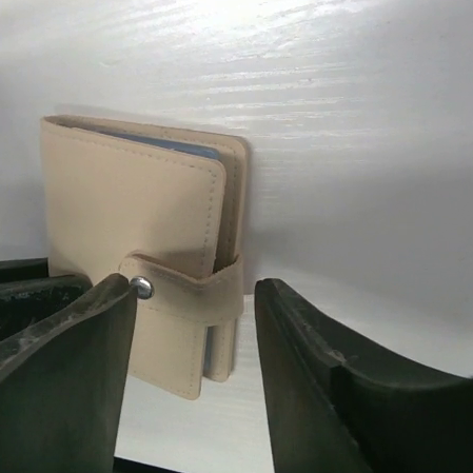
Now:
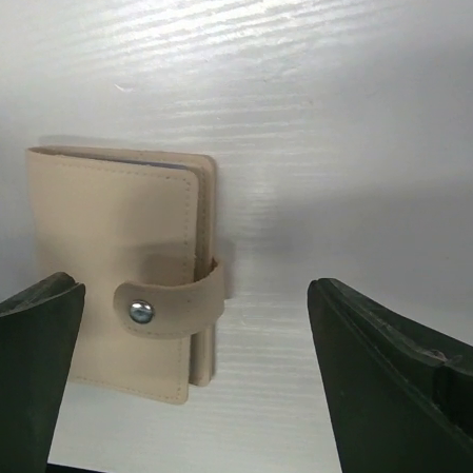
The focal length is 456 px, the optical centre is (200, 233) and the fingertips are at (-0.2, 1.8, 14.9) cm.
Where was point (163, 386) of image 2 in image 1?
[178, 378]
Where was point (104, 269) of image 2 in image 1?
[118, 255]
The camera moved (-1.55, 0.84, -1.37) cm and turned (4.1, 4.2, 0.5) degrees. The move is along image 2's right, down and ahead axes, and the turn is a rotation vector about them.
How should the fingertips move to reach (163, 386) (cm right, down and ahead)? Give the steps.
Same point in image 1: (178, 378)
Lens distortion: small
Without the rotation = (178, 378) rotated by (-4.1, -4.2, -0.5) degrees = (145, 416)
Disparity in y = 416 − 386 = 30 px
Pixels from centre = 416 − 233 = 183 px
Depth = (focal length × move down − pixels from centre × move ahead) / disparity = (456 × 0.84 − 183 × (-1.37)) / 30 = (383.04 − (-250.71)) / 30 = 633.75 / 30 = 21.1 cm
Right of the camera = (x − centre x) × depth / focal length = (163 − 200) × 21.1 / 456 = -1.7 cm
Down from the camera = (y − centre y) × depth / focal length = (386 − 233) × 21.1 / 456 = 7.1 cm
From the fingertips = (right, down, depth) − fingertips = (-1.7, 7.1, 21.1) − (-0.2, 1.8, 14.9) = (-1.5, 5.3, 6.2) cm
If I closed now, would that point be between the fingertips? no
